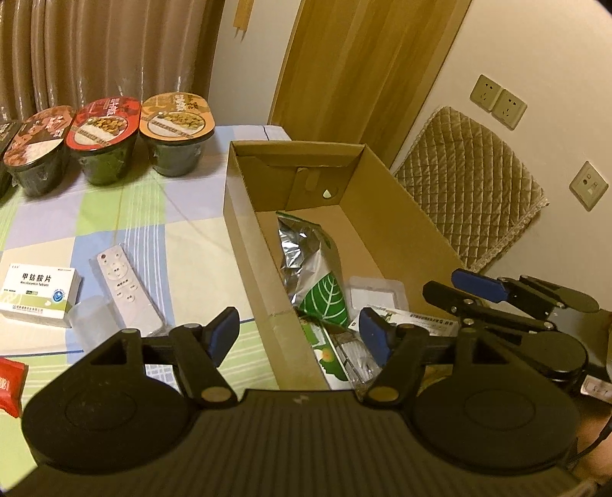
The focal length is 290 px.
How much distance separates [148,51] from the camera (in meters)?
0.95

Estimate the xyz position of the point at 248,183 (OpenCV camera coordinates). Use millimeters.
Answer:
(-74, -87, 394)

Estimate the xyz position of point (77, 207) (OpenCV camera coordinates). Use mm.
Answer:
(-360, -61, 352)

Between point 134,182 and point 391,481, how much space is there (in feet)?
1.67

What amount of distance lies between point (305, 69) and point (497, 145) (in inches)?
20.30

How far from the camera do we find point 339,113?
71.1 cm

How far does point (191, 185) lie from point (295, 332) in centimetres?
34.5

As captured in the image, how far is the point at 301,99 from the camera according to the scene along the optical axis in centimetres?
63.1

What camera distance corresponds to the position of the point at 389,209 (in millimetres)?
397

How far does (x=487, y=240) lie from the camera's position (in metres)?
0.62

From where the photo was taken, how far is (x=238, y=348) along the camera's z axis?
0.30 meters

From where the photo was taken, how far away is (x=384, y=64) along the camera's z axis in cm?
62.7

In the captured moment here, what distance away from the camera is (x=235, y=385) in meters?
0.27

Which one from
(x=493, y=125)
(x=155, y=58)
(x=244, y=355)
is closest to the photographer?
(x=244, y=355)

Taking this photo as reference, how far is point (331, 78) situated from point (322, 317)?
578 mm

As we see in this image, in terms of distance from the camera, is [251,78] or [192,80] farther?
[192,80]

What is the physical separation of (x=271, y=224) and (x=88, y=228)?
11.36 inches

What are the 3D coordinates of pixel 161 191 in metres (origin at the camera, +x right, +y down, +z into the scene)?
(-0.229, -0.088, 0.424)

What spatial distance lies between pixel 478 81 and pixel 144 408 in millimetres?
923

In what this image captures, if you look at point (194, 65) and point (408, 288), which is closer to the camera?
point (408, 288)

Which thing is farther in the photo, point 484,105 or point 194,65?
point 194,65

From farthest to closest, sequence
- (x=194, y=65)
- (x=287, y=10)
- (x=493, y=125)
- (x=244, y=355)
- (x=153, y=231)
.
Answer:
(x=194, y=65)
(x=493, y=125)
(x=287, y=10)
(x=153, y=231)
(x=244, y=355)

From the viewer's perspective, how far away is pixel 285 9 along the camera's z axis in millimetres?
495
